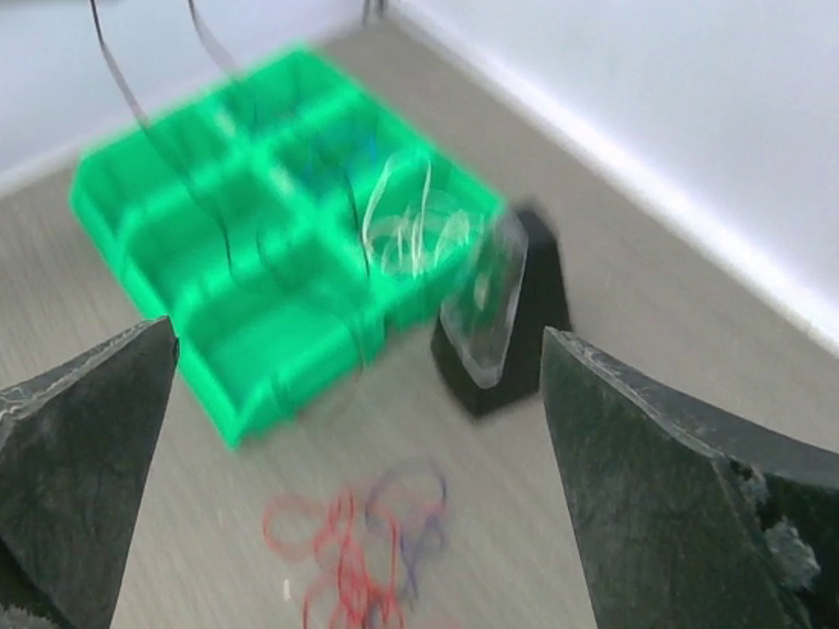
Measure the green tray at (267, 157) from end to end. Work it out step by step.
Real size ≈ 34.5 cm
Edge pixels: (144, 315), (416, 134)
Size in pixels = √((416 − 144)² + (315 − 134)²) = 327 px
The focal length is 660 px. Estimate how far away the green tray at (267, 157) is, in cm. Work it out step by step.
Distance from the camera = focal length × real size / size in pixels = 660 × 34.5 / 327 = 69.6 cm
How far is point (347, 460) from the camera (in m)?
0.56
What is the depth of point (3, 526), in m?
0.08
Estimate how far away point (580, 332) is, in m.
0.62
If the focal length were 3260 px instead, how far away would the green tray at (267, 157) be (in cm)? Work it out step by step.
Distance from the camera = focal length × real size / size in pixels = 3260 × 34.5 / 327 = 343.9 cm
